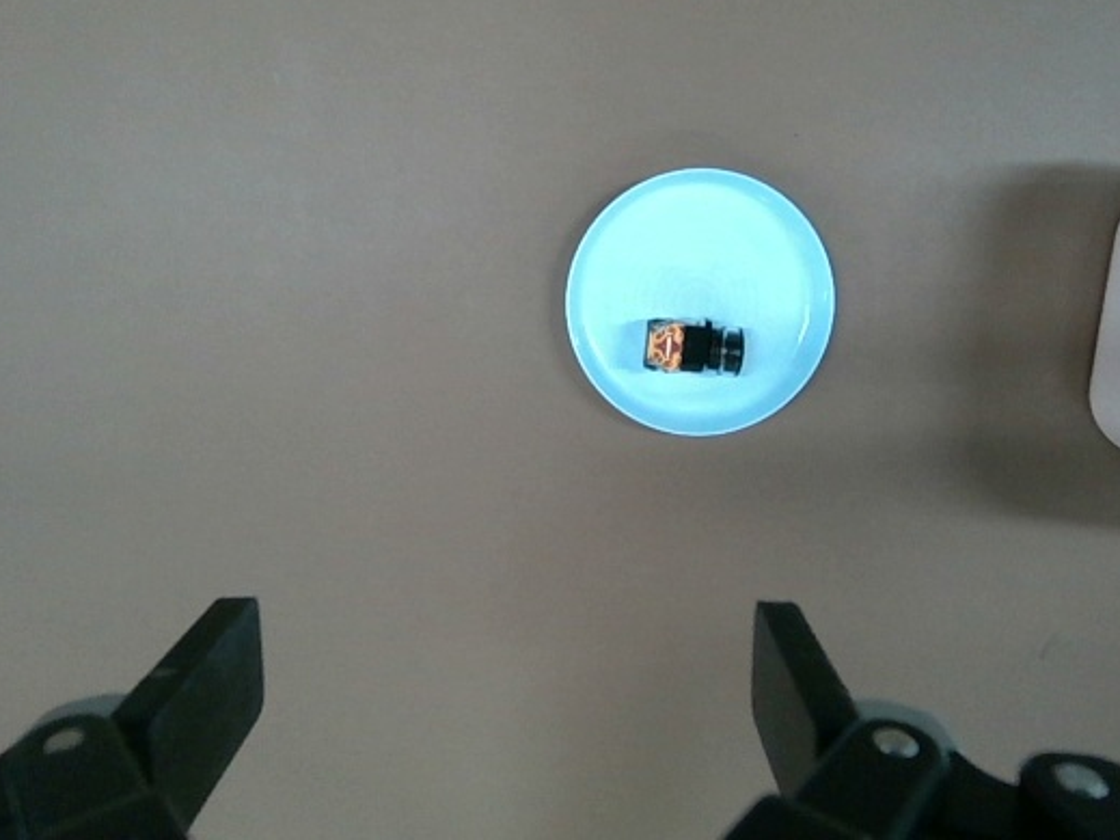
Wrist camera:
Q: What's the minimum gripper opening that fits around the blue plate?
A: roughly 18.6 centimetres
